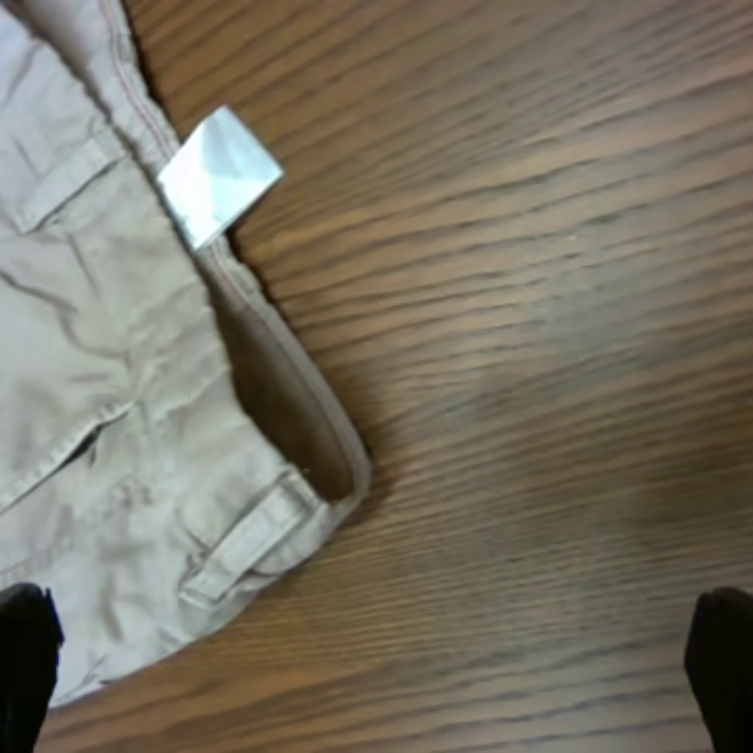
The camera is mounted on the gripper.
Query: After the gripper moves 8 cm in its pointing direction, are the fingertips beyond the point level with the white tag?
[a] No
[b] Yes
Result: a
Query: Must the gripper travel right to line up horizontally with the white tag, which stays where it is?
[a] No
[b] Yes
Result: a
